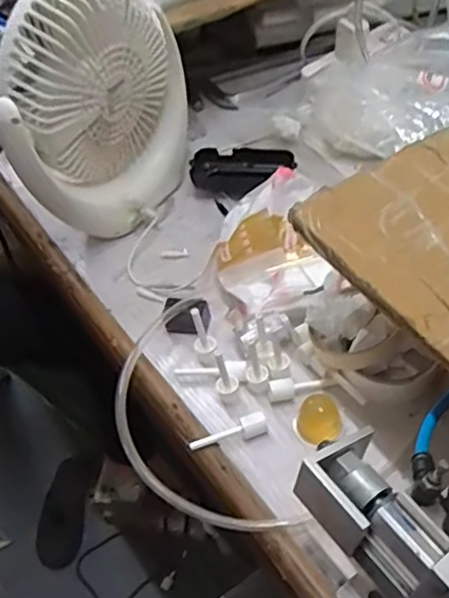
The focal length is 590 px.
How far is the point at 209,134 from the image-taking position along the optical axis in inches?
31.08

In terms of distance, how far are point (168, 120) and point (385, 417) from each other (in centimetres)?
39.6

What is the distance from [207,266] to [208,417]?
15.8 cm

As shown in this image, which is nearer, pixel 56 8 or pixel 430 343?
pixel 430 343

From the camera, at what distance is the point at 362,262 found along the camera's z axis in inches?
15.65

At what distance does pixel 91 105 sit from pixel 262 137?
0.23m

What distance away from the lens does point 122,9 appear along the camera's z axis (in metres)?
0.58

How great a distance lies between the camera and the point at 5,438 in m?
1.53

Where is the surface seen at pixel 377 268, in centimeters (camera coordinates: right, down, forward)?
(10.3, -1.7, 39.3)

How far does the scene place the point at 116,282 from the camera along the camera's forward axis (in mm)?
633

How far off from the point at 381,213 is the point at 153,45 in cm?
30.1

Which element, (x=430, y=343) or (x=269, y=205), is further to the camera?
(x=269, y=205)

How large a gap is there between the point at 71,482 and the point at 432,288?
1025mm

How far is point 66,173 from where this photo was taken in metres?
0.63

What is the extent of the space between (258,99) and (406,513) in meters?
0.60

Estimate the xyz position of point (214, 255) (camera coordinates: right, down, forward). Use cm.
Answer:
(-0.4, -3.4, 59.9)

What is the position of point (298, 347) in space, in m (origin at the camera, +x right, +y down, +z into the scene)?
(0.068, 0.046, 0.524)

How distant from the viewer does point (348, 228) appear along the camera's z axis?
1.390 ft

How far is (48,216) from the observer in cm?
73.1

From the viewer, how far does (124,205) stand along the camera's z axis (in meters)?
0.67
